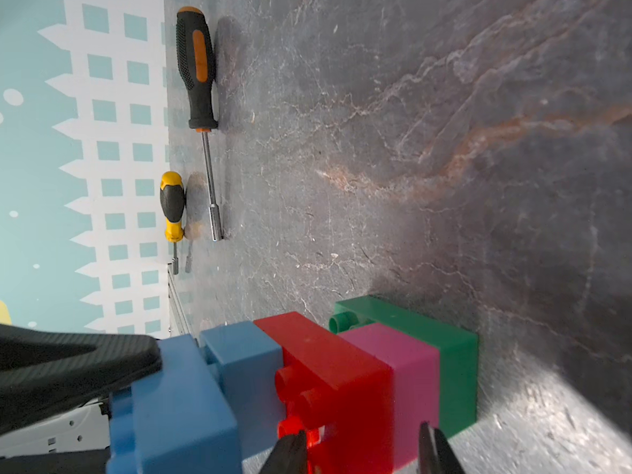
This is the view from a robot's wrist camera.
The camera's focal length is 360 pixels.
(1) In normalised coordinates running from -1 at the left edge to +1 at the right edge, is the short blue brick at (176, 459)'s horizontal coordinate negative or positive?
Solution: Negative
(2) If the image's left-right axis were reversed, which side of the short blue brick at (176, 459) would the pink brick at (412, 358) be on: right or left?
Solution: Left
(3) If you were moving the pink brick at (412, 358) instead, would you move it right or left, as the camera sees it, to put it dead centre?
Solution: Left
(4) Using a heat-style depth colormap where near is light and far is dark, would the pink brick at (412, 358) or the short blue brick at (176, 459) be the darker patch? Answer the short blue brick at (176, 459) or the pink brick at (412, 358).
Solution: The pink brick
